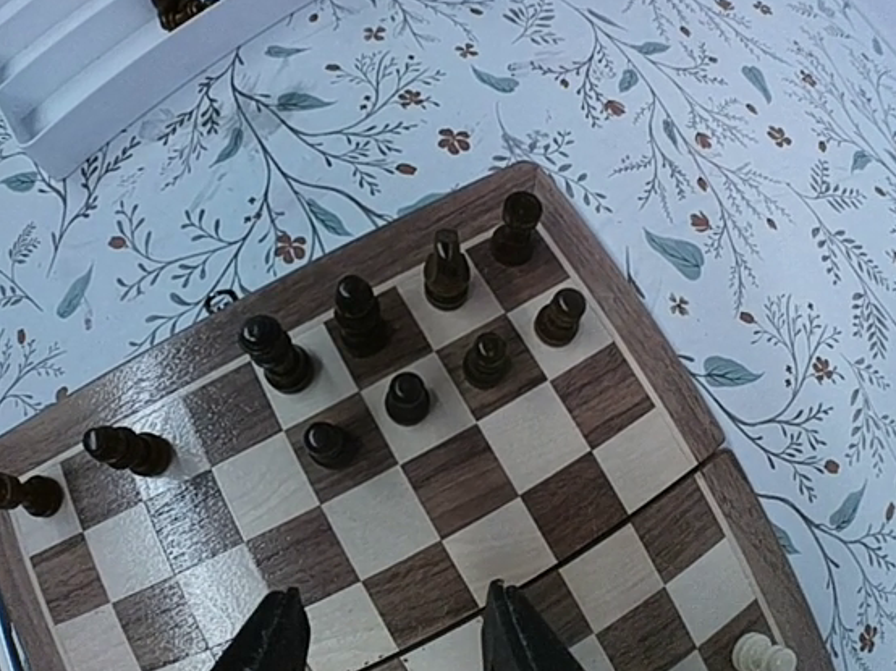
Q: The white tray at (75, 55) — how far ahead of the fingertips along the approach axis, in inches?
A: The white tray at (75, 55) is 10.6 in ahead.
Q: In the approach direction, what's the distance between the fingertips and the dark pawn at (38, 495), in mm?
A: Approx. 70 mm.
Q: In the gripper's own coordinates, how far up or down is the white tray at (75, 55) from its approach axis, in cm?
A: You'd move 12.5 cm up.
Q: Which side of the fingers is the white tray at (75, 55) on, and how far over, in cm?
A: My estimate is 19.7 cm left.
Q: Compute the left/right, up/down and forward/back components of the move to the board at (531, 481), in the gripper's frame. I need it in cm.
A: It's 4.9 cm right, 3.6 cm down and 7.9 cm forward.
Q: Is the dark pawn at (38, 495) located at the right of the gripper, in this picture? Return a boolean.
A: false
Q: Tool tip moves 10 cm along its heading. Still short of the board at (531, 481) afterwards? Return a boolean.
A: false
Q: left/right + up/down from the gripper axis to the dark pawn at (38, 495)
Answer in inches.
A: Move 5.2 in left and 1.7 in down.
